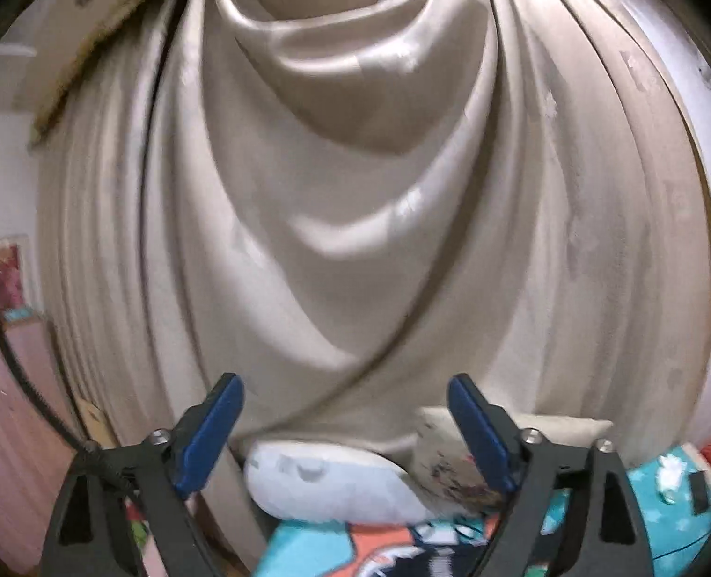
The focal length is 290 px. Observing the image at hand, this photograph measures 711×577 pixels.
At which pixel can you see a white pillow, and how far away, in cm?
[330, 487], 44.5 cm

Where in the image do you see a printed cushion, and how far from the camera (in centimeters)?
(447,454), 40.1 centimeters

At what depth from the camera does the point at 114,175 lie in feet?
1.396

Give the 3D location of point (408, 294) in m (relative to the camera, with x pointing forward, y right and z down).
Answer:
(0.450, 0.084, 0.010)

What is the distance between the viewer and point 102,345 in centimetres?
60.7

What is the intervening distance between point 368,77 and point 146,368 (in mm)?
804

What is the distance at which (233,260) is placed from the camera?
0.474 meters

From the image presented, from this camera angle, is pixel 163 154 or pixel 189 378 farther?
pixel 189 378

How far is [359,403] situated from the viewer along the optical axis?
0.581 m

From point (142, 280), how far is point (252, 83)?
1.587 feet

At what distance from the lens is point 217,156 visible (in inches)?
17.52

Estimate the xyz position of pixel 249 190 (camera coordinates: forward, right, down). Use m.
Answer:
(0.459, -0.184, -0.173)

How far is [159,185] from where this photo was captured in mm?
461

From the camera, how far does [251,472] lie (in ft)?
1.677

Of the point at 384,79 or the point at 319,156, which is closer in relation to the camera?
the point at 384,79

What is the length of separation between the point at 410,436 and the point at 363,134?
559mm

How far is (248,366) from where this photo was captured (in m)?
0.524

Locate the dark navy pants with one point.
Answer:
(437, 573)

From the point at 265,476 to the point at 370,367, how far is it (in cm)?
32.9

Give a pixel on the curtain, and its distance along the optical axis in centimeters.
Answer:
(348,216), 43.4 centimeters

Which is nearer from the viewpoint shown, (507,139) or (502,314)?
(507,139)
